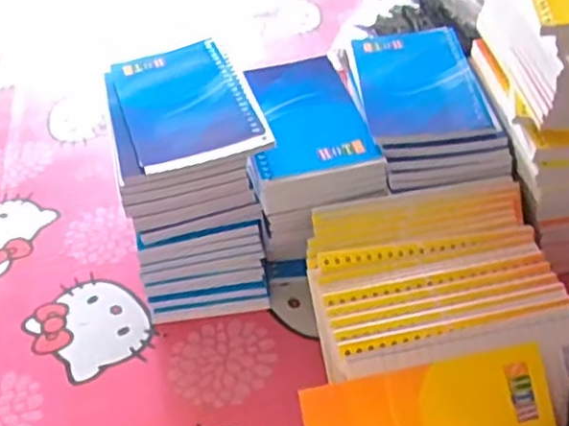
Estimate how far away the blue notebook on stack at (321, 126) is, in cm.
47.6
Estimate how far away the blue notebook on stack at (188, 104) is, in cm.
46.3
